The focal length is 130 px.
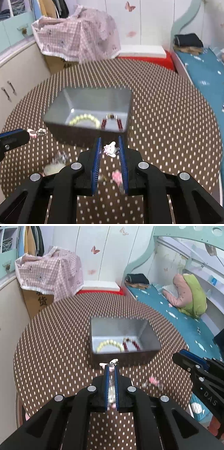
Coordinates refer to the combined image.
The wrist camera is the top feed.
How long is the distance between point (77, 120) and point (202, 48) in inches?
61.02

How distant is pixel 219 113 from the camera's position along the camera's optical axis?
1.978 feet

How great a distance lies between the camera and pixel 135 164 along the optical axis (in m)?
0.079

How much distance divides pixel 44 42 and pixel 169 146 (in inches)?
45.69

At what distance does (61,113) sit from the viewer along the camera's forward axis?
26.6cm

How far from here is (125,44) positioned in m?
1.545

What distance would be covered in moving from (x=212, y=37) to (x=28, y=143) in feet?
6.608

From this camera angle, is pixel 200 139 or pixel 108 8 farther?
pixel 108 8

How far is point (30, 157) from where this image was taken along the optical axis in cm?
23.1

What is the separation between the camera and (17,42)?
2.588ft

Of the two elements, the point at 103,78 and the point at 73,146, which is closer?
the point at 73,146

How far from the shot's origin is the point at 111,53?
4.260ft

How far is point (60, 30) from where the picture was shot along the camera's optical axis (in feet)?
2.680

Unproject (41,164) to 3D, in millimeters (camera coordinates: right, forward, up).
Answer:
(-137, 219, -103)

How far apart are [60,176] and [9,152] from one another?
0.283 m

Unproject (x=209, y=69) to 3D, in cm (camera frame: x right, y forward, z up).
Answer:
(90.7, 94.6, 39.0)

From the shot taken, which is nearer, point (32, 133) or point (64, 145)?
point (32, 133)

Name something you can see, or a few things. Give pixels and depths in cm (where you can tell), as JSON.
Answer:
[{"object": "pale stone pendant", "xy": [53, 168], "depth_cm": 20.4}, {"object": "silver chain", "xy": [59, 156]}, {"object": "white-pink charm", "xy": [109, 150]}]
